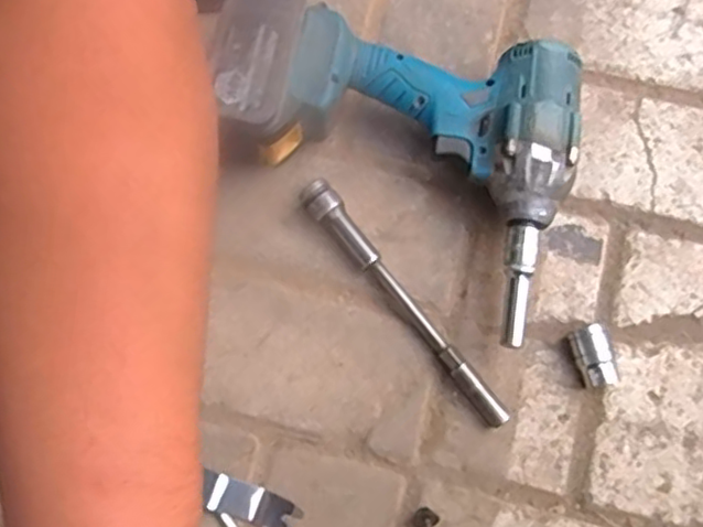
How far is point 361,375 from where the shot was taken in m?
0.467

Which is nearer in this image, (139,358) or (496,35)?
(139,358)

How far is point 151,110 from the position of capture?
0.181 meters

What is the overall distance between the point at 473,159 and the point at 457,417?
0.554 feet

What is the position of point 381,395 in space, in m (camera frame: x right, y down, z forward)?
(0.020, 0.087, 0.464)

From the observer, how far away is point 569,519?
443 mm

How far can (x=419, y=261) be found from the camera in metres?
0.484

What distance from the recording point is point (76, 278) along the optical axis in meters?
0.182

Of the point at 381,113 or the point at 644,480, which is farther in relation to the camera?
the point at 381,113

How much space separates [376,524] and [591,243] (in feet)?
0.777

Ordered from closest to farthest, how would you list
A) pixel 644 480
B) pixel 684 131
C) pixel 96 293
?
pixel 96 293 < pixel 644 480 < pixel 684 131

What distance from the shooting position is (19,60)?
17.4 cm

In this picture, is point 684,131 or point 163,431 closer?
point 163,431

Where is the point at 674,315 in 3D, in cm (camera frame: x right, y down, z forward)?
(21.8, 3.5, 47.4)

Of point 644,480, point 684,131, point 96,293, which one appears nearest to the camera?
point 96,293

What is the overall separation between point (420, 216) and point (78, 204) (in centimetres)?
33.6

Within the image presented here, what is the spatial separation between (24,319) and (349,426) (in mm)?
303

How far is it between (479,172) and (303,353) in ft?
0.548

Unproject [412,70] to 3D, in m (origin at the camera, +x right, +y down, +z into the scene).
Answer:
(0.041, -0.129, 0.469)

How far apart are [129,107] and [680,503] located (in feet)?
1.378

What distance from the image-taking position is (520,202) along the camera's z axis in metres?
0.447

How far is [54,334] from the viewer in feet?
0.604

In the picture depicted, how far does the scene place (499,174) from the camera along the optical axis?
45.1 cm
